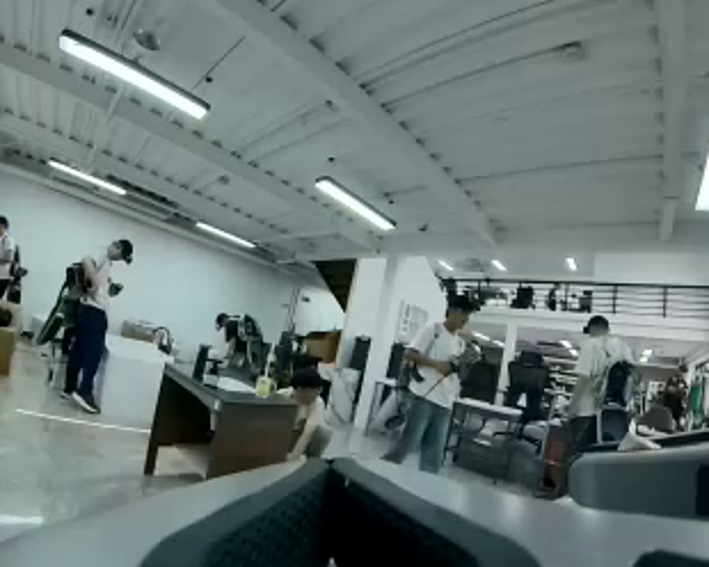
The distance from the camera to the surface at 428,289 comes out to 6.8 meters.
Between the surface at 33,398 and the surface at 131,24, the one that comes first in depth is the surface at 131,24.
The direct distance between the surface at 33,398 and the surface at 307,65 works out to 3.4 meters.
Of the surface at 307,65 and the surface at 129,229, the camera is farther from the surface at 129,229.
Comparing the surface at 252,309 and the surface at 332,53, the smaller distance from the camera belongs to the surface at 332,53.
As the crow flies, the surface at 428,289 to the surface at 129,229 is 5.4 meters.
